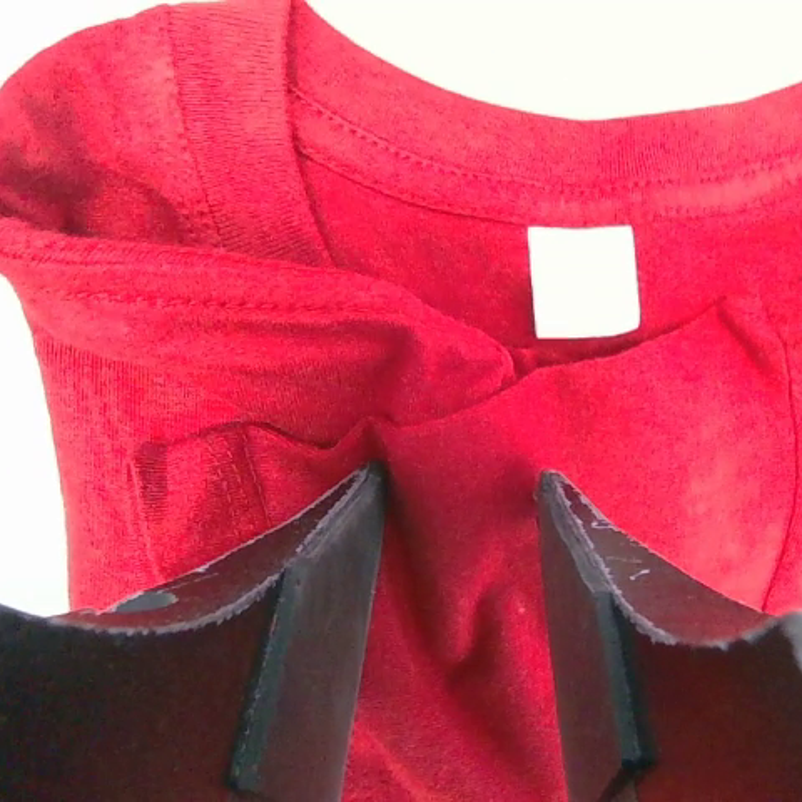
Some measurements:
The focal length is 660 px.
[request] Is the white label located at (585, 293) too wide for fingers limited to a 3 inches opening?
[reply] No.
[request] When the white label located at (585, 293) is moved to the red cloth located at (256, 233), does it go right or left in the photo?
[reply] Left.
